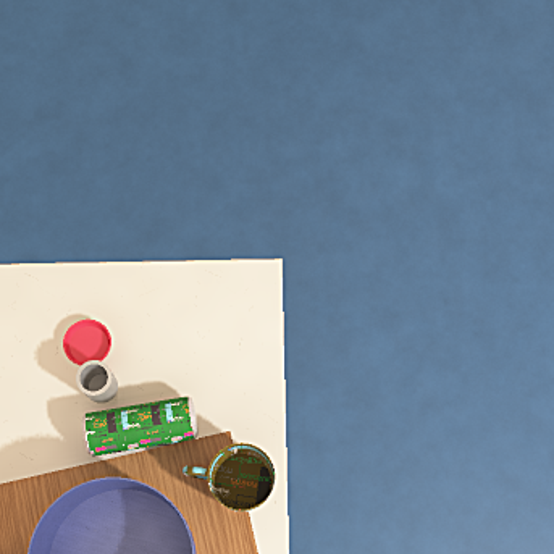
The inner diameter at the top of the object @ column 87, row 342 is 56 mm.
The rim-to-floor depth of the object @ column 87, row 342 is 11 mm.
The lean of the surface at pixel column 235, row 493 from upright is 90°.
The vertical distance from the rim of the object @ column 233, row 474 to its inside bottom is 65 mm.
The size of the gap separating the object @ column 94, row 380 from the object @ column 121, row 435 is 14 mm.
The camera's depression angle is 72°.
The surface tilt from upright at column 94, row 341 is 90°.
